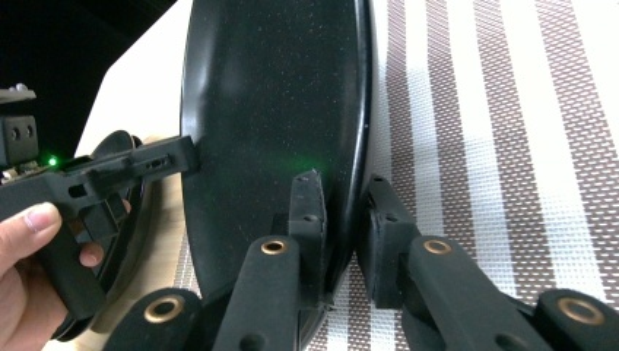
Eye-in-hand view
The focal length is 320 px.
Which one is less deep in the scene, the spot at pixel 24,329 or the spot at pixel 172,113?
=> the spot at pixel 24,329
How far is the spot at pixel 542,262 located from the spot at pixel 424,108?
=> 8.2 cm
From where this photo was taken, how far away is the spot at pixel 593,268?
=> 10.0 cm
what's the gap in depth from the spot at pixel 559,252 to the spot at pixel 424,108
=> 4.9 cm
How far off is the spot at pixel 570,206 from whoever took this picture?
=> 10.8 cm
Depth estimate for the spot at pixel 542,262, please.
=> 10.8 cm
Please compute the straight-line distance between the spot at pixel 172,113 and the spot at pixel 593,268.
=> 37.5 cm
